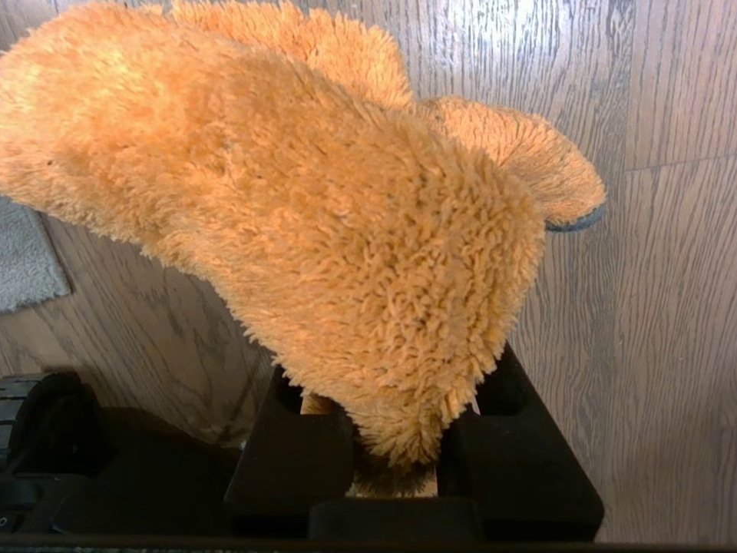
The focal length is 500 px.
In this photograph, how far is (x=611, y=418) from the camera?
574 millimetres

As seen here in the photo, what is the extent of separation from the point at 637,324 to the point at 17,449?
60.0 cm

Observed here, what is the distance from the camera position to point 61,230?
44.7 centimetres

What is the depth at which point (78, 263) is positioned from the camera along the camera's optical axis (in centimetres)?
46.3

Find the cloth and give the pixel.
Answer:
(282, 207)

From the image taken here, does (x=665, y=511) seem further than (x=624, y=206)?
Yes

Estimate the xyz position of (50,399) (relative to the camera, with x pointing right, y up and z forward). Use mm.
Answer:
(-306, -118, 455)

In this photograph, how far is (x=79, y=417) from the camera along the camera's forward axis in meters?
0.482

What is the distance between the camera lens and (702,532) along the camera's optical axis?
0.664 metres

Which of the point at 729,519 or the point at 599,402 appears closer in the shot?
the point at 599,402

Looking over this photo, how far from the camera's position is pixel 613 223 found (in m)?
0.476

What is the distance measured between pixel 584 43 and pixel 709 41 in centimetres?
10.6

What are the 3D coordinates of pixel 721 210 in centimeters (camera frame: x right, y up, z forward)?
(33.1, 6.2, 48.1)

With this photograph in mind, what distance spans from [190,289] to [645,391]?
50.3 centimetres

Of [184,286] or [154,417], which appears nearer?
[184,286]

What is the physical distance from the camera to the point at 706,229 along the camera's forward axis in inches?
19.21

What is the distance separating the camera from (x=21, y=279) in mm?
443

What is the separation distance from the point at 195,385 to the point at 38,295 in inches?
6.95
